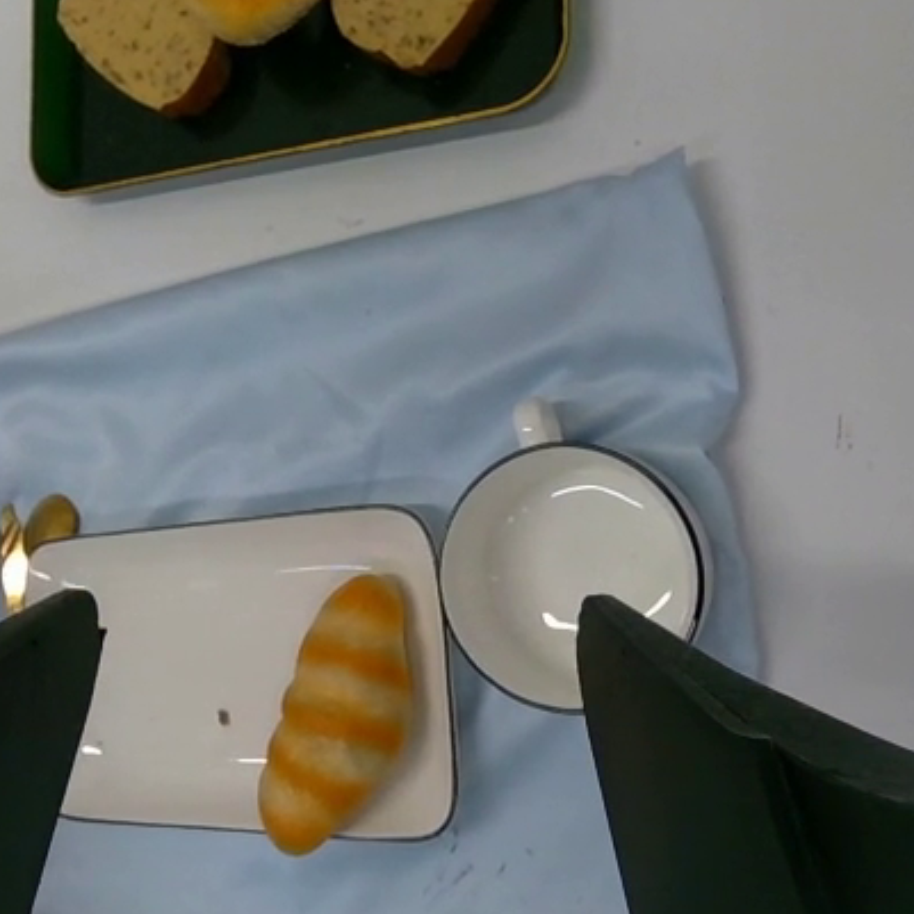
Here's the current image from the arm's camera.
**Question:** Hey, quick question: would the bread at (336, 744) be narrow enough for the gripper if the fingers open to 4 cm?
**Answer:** no

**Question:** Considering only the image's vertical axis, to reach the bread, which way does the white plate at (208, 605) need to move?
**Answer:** down

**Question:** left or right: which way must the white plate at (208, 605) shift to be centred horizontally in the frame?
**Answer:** right

